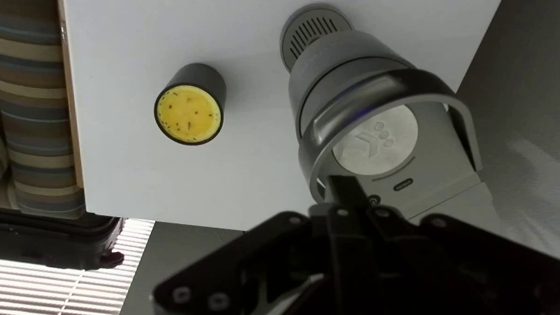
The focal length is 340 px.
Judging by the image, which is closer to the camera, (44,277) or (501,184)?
(501,184)

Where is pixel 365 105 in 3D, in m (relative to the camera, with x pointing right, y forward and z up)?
(0.054, 0.215, 0.033)

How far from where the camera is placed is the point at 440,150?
265mm

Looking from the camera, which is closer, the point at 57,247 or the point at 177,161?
the point at 177,161

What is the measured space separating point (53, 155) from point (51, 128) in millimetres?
57

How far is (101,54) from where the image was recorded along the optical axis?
0.52m

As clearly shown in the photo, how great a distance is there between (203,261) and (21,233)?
3.640 ft

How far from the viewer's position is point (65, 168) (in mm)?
675

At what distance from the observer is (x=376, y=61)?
0.831 feet

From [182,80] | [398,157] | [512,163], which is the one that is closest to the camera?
[398,157]

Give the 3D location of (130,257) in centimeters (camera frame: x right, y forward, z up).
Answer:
(-49.7, 113.7, -33.3)

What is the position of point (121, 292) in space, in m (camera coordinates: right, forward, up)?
(-0.487, 1.052, -0.415)

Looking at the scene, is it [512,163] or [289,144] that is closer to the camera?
[289,144]

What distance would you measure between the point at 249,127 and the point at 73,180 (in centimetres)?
39.1

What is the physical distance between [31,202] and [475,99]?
3.352 feet

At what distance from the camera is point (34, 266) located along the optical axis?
1.07m

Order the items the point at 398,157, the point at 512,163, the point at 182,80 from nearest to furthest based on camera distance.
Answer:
the point at 398,157
the point at 182,80
the point at 512,163

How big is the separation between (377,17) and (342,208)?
46.2 cm

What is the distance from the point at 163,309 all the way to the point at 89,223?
1.03 metres

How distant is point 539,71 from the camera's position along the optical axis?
0.67m

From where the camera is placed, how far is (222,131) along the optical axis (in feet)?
1.96

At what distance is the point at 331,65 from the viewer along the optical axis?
26.9cm

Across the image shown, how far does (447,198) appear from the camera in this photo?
29.2cm
